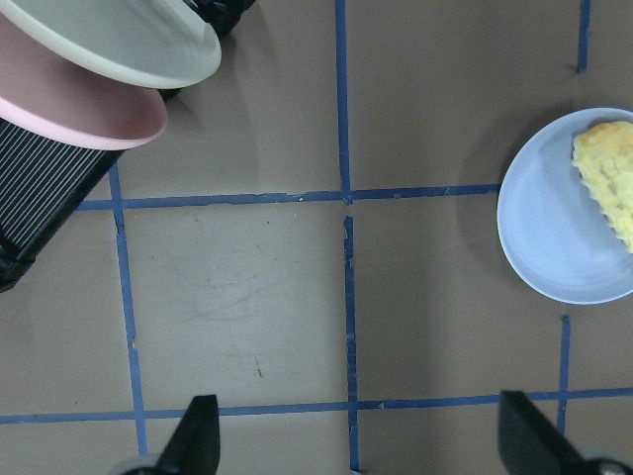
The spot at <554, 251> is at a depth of 49.2cm.
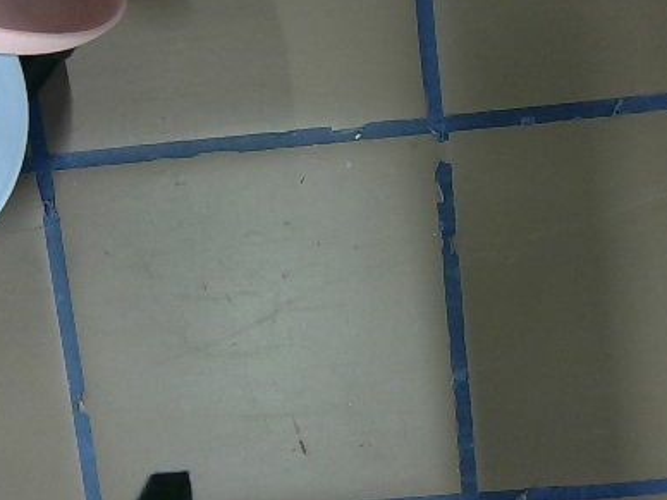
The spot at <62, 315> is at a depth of 51.1cm.
